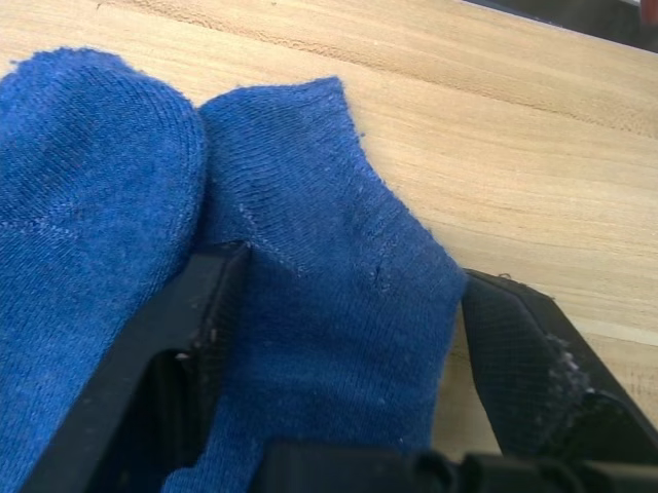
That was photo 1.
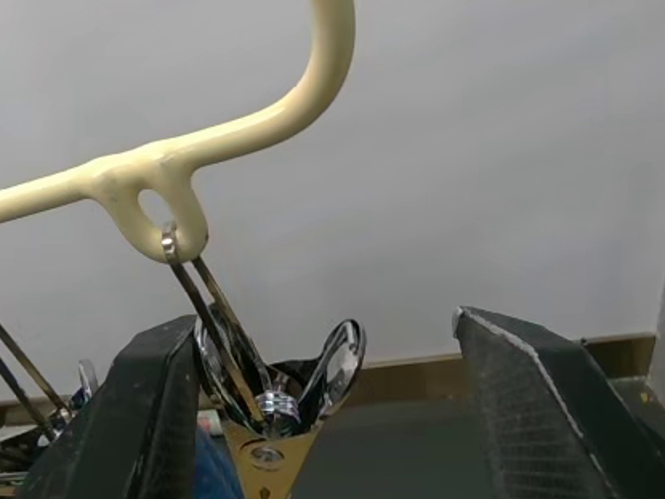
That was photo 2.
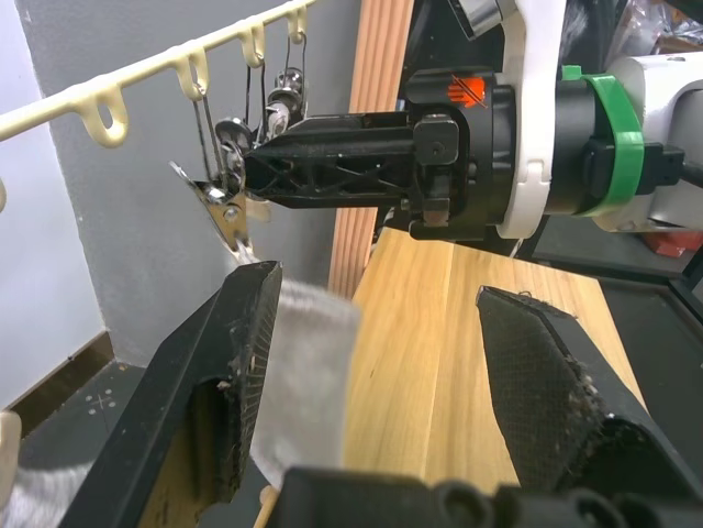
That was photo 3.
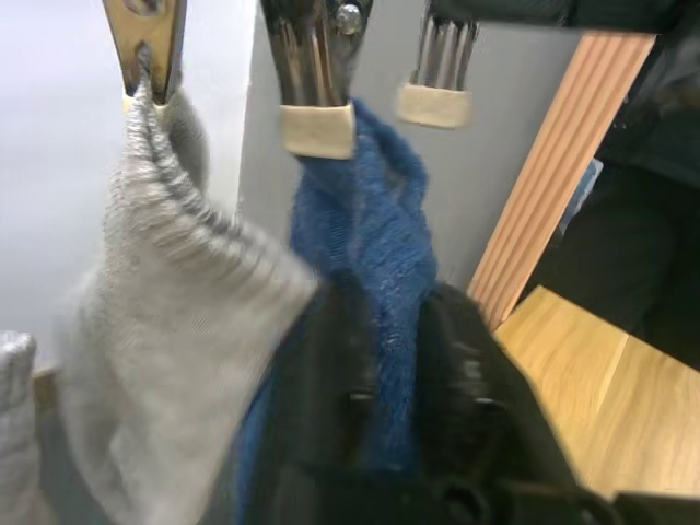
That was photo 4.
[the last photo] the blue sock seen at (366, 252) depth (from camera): 8.3 cm.
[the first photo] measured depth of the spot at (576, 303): 11.2 cm.
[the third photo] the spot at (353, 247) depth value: 51.2 cm.
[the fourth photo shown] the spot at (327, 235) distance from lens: 9.2 cm.
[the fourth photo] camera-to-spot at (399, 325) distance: 7.6 cm.
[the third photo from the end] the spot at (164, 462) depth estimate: 7.0 cm.
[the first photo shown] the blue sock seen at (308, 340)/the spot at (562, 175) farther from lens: The spot at (562, 175).
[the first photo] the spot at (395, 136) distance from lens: 11.7 cm.
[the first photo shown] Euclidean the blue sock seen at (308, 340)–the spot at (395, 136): 6.3 cm.
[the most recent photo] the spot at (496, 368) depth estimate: 6.8 cm.
